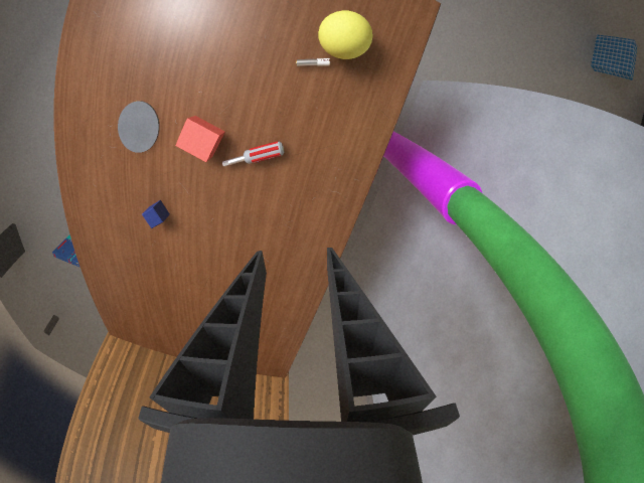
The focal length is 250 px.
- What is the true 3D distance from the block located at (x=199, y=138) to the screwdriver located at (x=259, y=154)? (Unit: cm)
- Around 8.9 cm
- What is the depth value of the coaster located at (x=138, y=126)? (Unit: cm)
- Around 29.7 cm
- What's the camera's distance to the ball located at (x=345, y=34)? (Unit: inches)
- Around 8.4 in
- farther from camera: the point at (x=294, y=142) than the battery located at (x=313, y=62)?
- Yes
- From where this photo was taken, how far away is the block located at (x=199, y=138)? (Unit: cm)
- Around 30.2 cm
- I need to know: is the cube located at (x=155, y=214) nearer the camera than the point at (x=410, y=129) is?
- Yes
